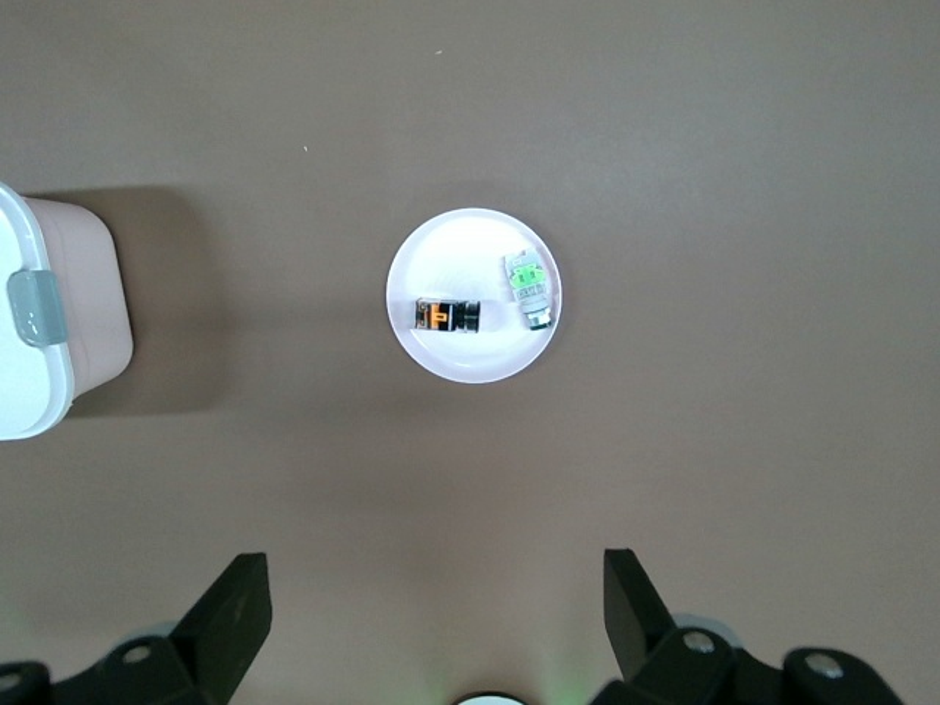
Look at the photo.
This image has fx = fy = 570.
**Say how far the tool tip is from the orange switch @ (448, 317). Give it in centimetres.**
43.2

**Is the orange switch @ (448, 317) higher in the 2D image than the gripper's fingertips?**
yes

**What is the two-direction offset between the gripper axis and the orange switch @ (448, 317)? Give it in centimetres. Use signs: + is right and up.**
-1.1, 4.8

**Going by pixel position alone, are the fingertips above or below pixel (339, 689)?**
above

